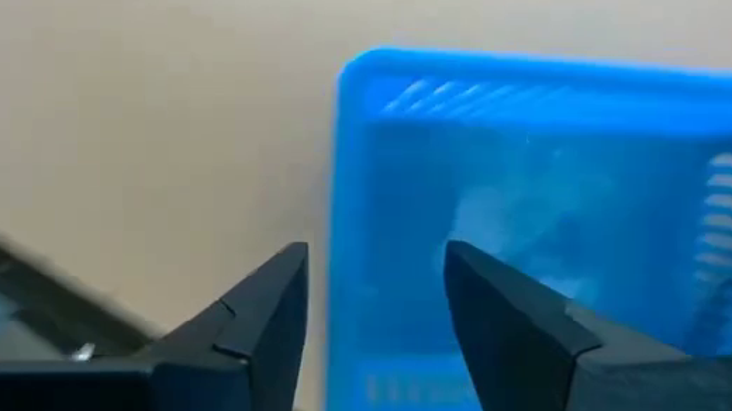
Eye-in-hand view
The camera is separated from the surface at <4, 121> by 0.141m.
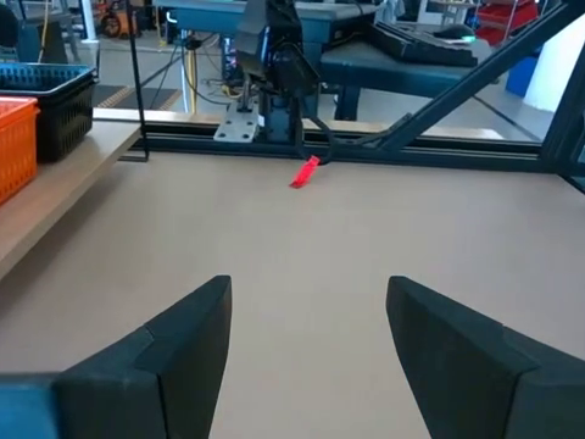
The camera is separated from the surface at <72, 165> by 0.372m.
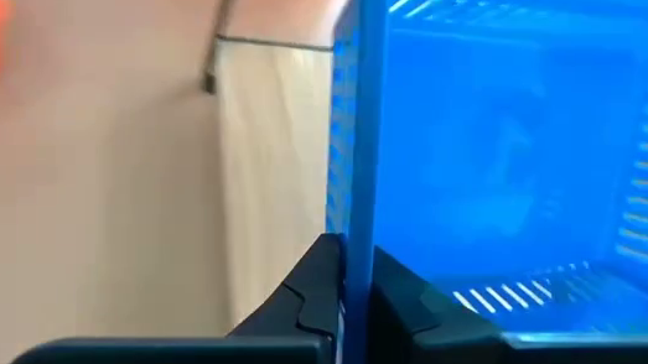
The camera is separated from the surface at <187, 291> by 0.218m.
